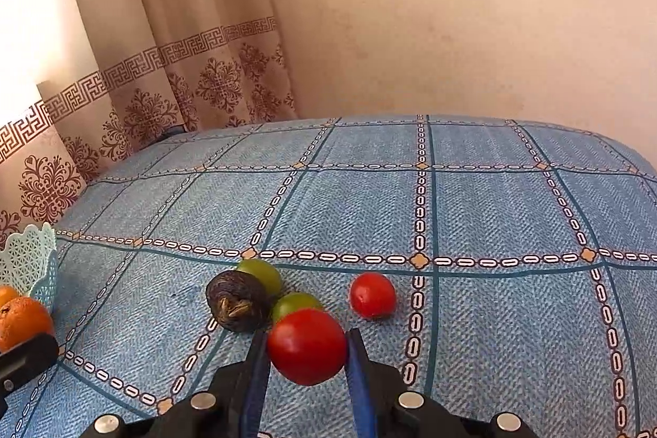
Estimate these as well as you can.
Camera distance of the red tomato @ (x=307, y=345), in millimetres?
108 millimetres.
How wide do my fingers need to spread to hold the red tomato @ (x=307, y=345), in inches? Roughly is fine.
1 inch.
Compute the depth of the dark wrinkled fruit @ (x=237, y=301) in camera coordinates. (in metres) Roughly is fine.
0.18 metres.
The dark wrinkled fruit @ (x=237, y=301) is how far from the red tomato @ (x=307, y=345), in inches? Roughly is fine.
3 inches.
